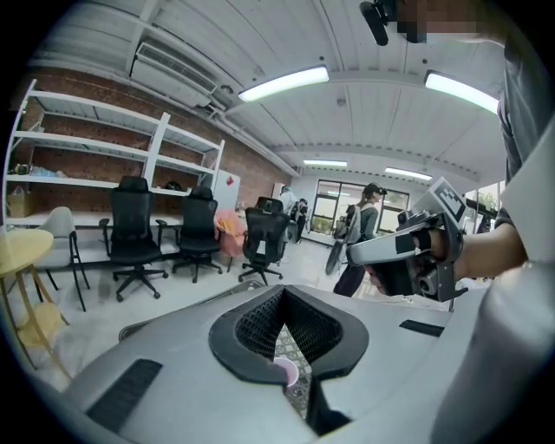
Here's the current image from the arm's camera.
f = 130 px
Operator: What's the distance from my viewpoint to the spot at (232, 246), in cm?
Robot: Around 183.8 centimeters.
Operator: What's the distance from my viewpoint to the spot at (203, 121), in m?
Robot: Around 1.973 meters.
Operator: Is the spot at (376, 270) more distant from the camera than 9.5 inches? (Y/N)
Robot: N.
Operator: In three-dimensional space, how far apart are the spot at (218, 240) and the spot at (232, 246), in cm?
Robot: Around 21.8 centimeters.
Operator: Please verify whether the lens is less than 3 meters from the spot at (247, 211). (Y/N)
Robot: Y.
